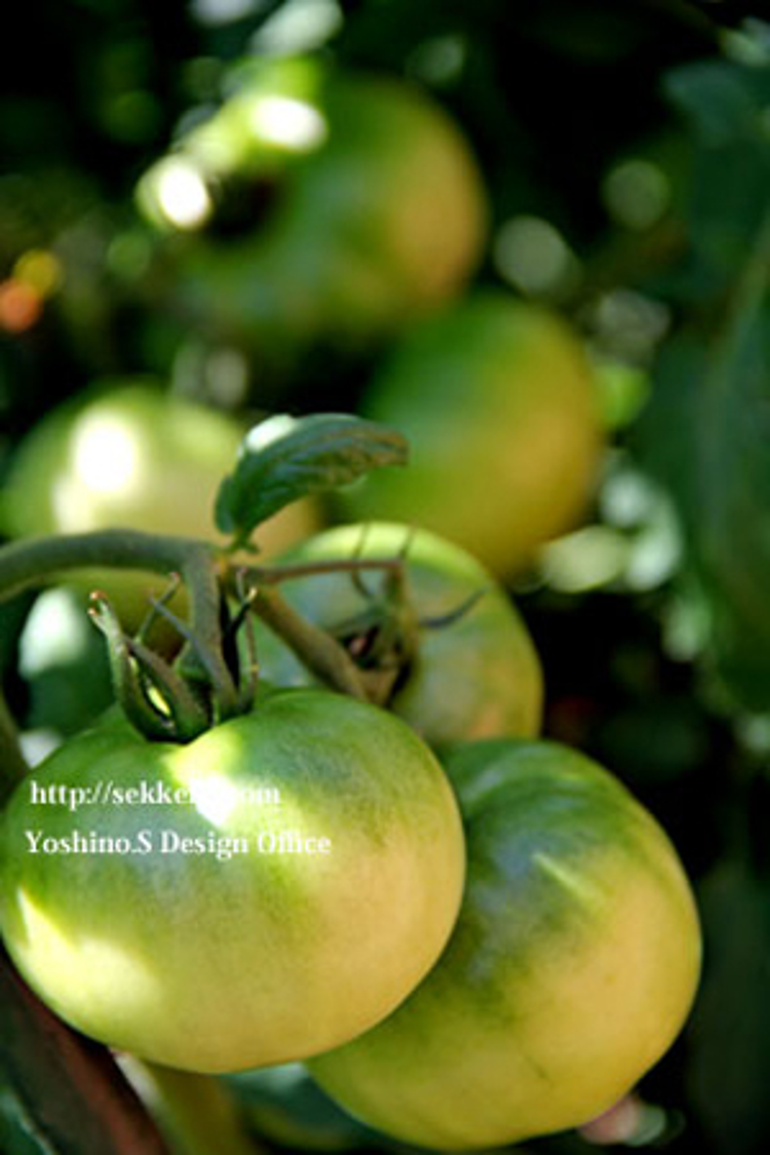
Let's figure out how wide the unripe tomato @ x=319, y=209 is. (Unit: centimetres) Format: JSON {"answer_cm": 7.2}
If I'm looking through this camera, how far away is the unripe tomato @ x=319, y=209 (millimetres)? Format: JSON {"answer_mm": 633}
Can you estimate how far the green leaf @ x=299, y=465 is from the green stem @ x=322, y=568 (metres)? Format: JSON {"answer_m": 0.016}
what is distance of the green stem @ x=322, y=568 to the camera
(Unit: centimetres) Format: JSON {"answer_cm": 38.5}
